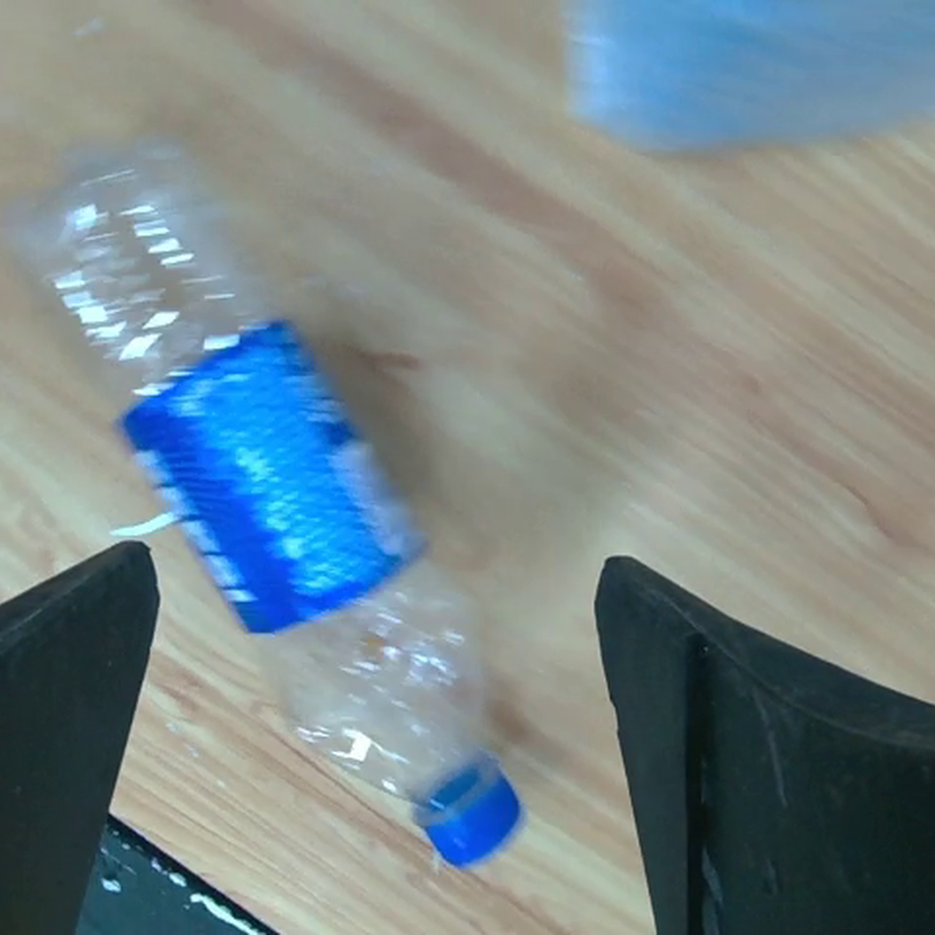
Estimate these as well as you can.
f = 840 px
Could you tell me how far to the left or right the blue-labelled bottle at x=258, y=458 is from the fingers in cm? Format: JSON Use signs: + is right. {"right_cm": -3}
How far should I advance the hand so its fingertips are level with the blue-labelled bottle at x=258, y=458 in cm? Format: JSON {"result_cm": 6}
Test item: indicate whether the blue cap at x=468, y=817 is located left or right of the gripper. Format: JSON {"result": "right"}
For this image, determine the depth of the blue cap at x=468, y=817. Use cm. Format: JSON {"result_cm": 25}
